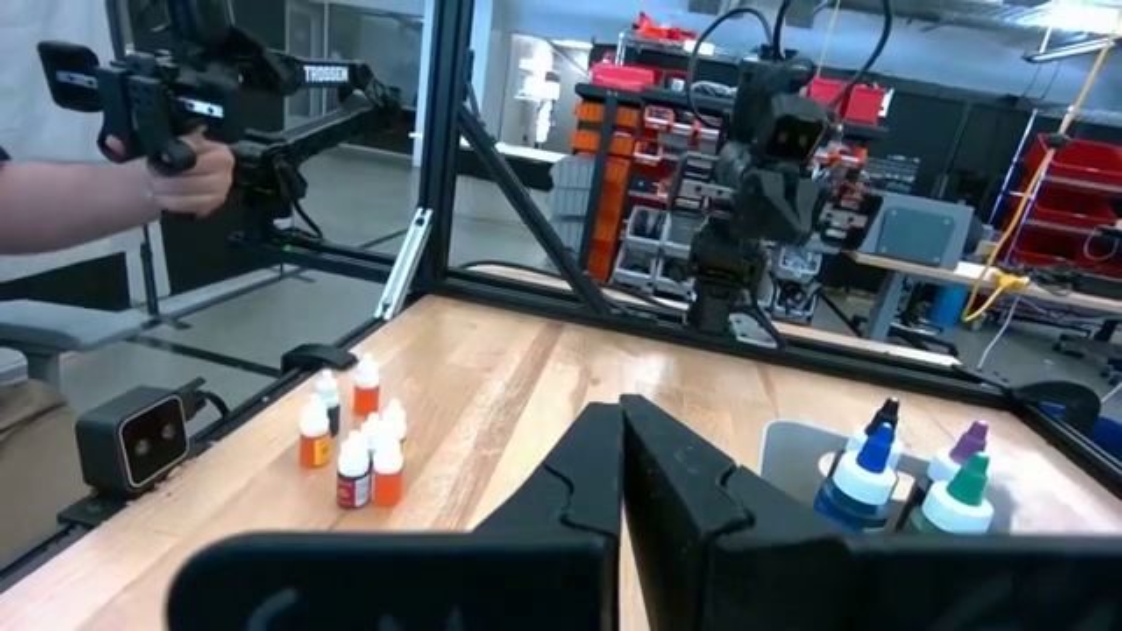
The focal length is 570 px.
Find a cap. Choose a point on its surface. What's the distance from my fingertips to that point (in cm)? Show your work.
Where the fingertips would meet: pixel (619, 414), depth ≈ 10.9 cm
Cap: pixel (972, 440), depth ≈ 30.3 cm
Forward = object depth - fingertip depth = 30.3 - 10.9 = 19.4 cm
Right of the fingertips ≈ 20.8 cm
Down from the fingertips ≈ 4.8 cm
Straight-line distance = √(forward² + right² + down²) = √(19.4² + 20.8² + 4.8²) = 28.8 cm
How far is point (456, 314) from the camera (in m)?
0.680
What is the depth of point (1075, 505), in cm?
48.6
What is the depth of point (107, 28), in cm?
175.9
